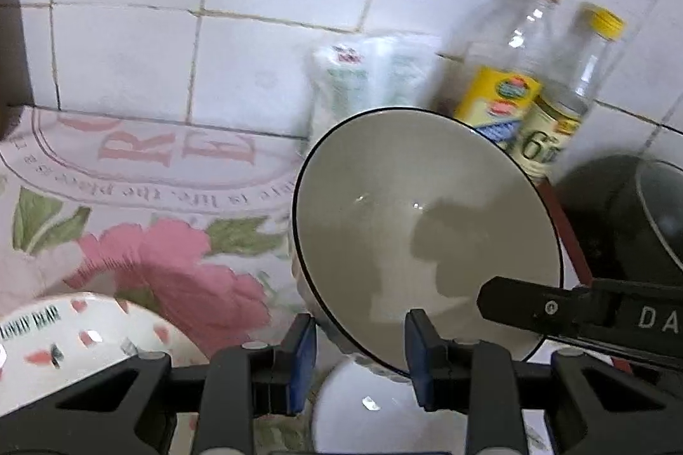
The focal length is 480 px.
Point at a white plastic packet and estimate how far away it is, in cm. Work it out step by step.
Location: (360, 74)
Edge pixels: (314, 95), (436, 54)
Span in the image = √((436 − 314)² + (95 − 54)²) = 129 px
Physical span ≈ 12.6 cm
Depth = focal length × physical span / span in the image = 480 × 12.6 / 129 = 46.9 cm
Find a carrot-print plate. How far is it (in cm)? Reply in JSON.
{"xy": [53, 341], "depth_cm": 26.4}
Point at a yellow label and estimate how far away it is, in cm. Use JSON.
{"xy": [494, 106], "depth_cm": 43.8}
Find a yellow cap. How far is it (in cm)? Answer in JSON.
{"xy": [603, 19], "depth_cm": 39.8}
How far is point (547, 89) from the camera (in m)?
0.462
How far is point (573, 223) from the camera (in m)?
0.632
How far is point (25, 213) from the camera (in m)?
0.346
